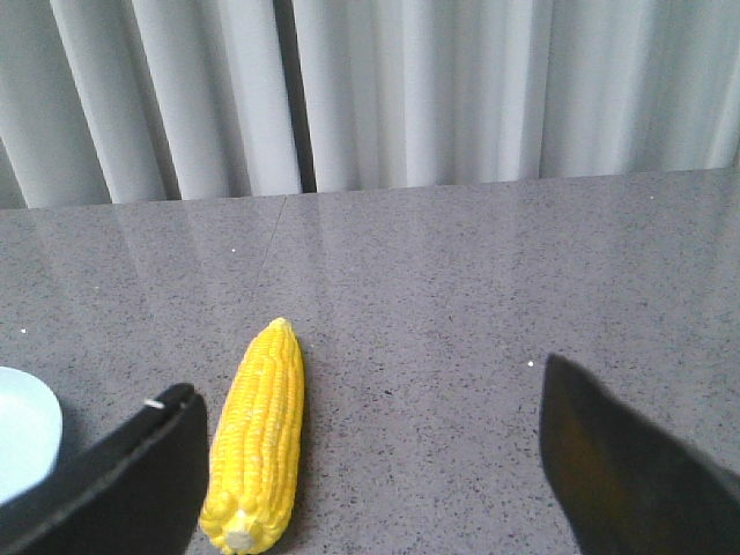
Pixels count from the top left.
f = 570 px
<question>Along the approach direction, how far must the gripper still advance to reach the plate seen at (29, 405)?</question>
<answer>23.0 cm</answer>
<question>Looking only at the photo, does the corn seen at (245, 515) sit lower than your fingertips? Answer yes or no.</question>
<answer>yes</answer>
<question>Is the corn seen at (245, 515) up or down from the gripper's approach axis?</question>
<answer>down</answer>
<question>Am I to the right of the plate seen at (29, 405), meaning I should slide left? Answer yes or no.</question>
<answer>yes</answer>
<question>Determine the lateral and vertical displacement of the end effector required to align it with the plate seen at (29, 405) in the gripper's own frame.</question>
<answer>left 23.2 cm, then down 15.4 cm</answer>
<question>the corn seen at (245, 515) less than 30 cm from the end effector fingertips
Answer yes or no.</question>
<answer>yes</answer>
